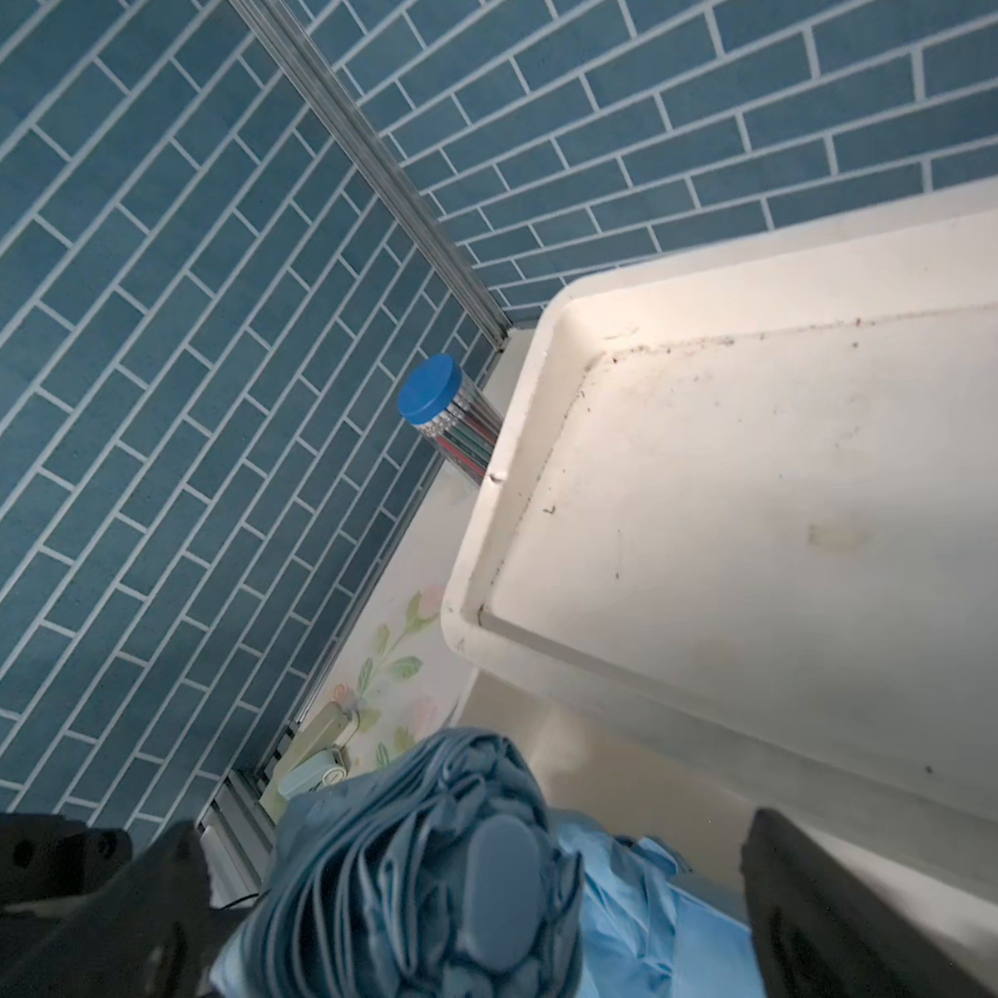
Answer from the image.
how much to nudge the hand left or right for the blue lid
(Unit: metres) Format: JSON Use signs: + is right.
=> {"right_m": -0.029}
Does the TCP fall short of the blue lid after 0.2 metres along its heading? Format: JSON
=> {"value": true}
